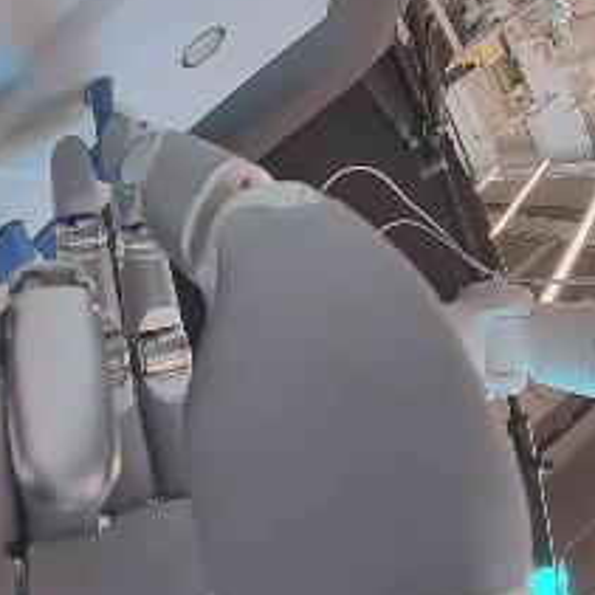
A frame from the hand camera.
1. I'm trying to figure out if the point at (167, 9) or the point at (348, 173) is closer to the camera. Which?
The point at (167, 9)
